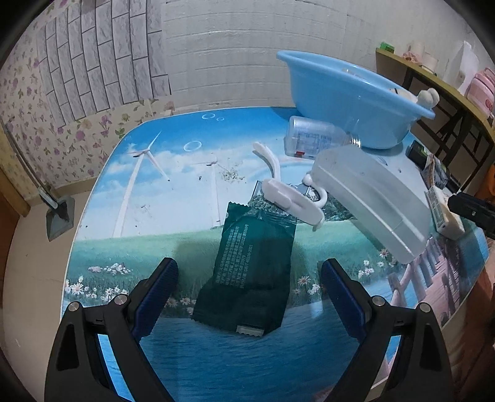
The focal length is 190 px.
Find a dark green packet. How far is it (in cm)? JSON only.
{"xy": [250, 272], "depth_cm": 10.6}
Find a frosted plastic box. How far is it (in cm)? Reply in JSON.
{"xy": [371, 198], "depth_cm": 11.2}
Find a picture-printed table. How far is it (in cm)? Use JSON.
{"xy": [154, 192], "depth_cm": 15.9}
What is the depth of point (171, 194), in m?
0.157
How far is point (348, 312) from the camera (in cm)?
6.9
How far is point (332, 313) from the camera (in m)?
0.098
